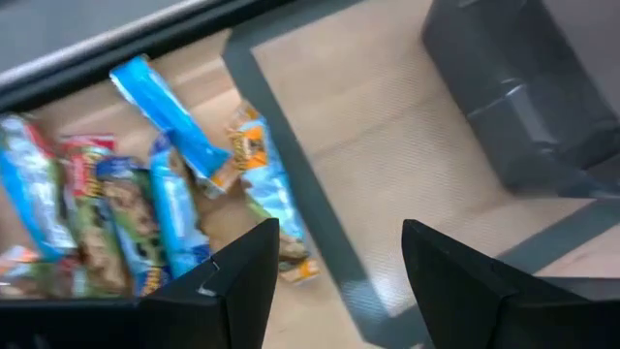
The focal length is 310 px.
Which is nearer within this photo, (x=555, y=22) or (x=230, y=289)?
(x=230, y=289)

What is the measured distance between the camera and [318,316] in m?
0.230

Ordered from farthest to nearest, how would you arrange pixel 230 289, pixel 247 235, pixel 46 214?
pixel 46 214 > pixel 247 235 > pixel 230 289

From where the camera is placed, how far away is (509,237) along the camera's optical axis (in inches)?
9.72

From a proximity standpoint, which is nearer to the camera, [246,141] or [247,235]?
[247,235]

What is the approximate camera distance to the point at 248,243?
3.33 inches

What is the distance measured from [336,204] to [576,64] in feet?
0.824

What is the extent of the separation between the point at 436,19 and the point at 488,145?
0.110m

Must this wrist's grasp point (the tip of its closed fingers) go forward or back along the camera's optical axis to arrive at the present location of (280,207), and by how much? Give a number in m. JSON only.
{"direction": "forward", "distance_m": 0.115}

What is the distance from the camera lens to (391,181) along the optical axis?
252 mm

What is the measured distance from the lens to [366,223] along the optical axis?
0.245 metres

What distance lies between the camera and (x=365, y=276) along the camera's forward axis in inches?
9.34

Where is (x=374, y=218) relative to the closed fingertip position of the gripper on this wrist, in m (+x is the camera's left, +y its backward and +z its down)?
(-0.038, -0.136, 0.013)

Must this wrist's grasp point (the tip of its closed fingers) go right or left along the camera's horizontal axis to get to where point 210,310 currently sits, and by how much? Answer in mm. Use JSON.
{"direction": "left", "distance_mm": 28}

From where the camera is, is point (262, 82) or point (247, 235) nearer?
point (247, 235)

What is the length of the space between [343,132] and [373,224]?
78 mm

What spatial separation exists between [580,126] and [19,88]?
0.458 metres

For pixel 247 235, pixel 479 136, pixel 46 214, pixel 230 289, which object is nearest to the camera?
pixel 230 289

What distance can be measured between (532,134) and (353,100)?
132 millimetres

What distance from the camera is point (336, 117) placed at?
260 millimetres

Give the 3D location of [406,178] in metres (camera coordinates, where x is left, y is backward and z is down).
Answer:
(-0.076, -0.253, 0.001)

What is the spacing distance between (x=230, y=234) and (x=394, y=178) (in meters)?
0.136

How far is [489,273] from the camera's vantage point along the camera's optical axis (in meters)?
0.067

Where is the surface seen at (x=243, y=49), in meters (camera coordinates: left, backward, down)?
(0.059, -0.268, -0.109)

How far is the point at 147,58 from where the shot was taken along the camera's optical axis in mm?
259

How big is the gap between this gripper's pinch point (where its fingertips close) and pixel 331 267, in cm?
13.7

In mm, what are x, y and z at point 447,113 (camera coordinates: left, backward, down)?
(-114, -265, -54)
